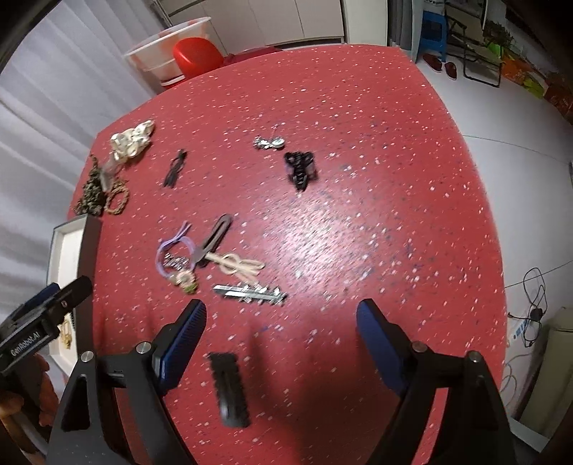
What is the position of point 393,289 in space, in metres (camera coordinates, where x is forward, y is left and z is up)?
(0.163, -0.094, -0.038)

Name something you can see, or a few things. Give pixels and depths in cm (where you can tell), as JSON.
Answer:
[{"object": "purple cord bracelet", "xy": [175, 252]}, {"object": "brown clip", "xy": [215, 243], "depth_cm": 20.6}, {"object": "small black clip", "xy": [175, 168], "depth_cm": 25.3}, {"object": "cream knot clip", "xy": [238, 268], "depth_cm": 19.7}, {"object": "silver barrette", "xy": [250, 293], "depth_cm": 18.5}, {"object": "black hair clip", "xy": [229, 388], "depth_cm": 16.6}]

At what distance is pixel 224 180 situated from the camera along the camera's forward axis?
0.229m

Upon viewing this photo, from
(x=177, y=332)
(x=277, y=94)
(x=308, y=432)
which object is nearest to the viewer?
(x=177, y=332)

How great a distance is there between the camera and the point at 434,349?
0.459 ft

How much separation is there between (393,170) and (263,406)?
25.6 cm

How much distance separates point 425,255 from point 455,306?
57 mm

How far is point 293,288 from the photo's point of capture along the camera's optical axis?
183 millimetres

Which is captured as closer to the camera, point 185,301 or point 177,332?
point 177,332

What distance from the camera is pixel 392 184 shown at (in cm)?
18.5

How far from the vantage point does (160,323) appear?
0.204m

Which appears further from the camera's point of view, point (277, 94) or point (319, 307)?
point (277, 94)

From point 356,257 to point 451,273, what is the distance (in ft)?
0.305

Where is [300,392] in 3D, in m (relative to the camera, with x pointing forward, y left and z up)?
(0.158, -0.017, -0.128)

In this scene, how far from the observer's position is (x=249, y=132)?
24.1 cm

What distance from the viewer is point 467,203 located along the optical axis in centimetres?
16.1

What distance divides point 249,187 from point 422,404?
8.63 inches

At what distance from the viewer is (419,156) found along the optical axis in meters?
0.185
